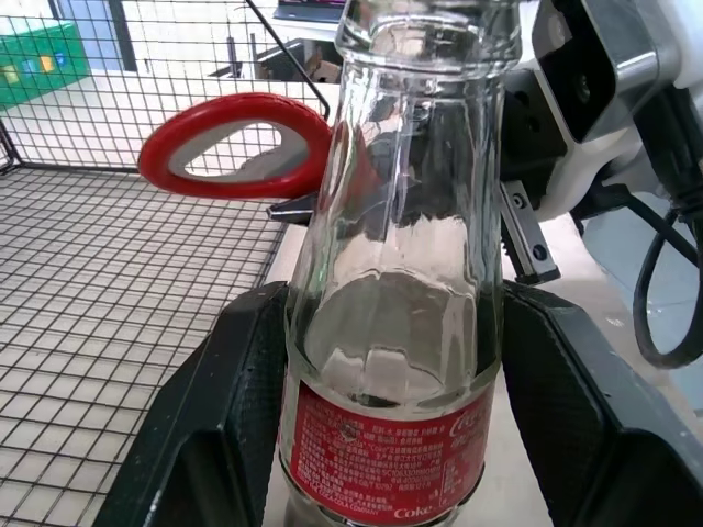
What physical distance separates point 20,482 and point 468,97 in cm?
20.6

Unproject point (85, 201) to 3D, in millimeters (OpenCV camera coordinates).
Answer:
(-209, -50, 339)

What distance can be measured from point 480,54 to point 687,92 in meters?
0.074

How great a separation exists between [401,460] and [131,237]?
27.9 cm

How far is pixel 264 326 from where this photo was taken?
0.082m

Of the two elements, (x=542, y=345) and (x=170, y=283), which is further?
(x=170, y=283)

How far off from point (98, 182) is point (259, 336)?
1.169ft

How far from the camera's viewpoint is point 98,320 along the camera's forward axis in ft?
0.774

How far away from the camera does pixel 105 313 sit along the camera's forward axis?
24.1cm

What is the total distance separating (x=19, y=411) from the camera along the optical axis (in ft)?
0.622

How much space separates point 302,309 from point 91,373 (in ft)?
0.564

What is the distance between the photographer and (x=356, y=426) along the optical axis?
0.270 feet

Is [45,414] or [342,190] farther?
[45,414]

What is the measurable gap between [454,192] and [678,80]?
7.5 cm

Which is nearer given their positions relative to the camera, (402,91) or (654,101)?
(402,91)

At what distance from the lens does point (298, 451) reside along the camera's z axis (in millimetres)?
93

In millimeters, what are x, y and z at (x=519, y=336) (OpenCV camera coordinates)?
(33, 14, 86)

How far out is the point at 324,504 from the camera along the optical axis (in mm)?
88

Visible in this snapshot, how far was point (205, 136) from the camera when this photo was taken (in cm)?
9.5

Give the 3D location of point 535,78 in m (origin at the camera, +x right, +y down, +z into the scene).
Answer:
(0.059, -0.060, 0.138)

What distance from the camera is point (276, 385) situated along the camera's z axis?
0.086m

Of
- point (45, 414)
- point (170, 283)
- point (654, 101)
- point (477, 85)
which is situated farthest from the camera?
point (170, 283)

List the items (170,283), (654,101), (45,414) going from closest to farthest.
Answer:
1. (654,101)
2. (45,414)
3. (170,283)
